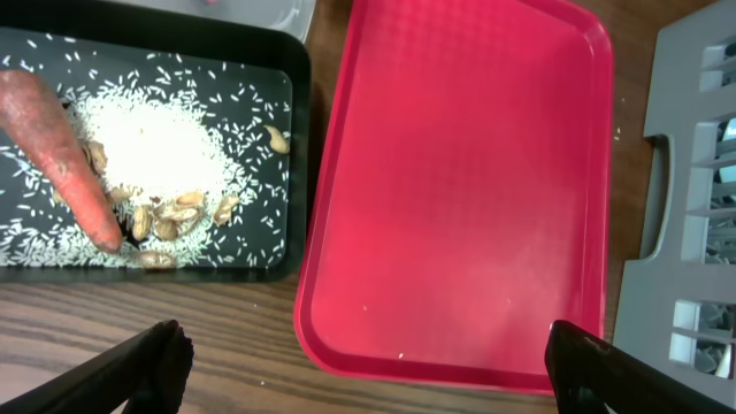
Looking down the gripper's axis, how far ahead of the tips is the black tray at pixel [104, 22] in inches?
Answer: 8.6 inches
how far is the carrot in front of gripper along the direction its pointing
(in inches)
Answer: 6.1 inches
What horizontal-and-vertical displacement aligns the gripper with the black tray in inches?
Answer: left by 7.3 inches, up by 3.0 inches
